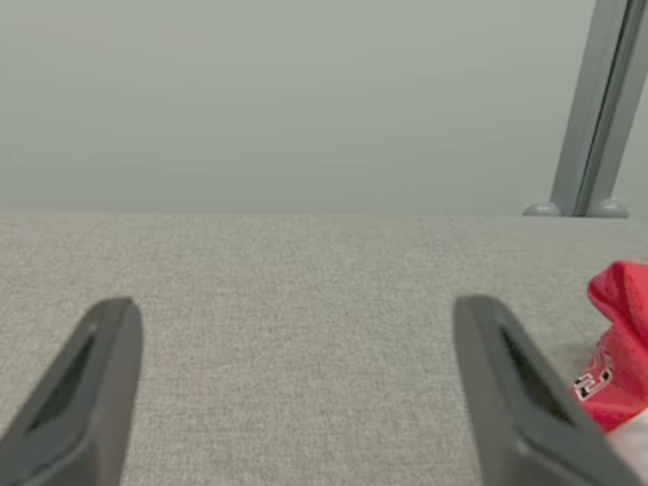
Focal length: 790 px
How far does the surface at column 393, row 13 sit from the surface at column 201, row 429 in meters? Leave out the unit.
0.529
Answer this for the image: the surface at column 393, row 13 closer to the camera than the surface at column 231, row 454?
No.
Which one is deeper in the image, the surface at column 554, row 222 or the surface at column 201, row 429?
surface at column 554, row 222
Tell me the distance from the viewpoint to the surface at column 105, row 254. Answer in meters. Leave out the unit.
0.401
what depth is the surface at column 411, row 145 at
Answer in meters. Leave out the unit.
0.775
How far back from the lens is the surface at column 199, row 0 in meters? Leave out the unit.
0.705
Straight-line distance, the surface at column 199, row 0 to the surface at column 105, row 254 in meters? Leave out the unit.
0.376
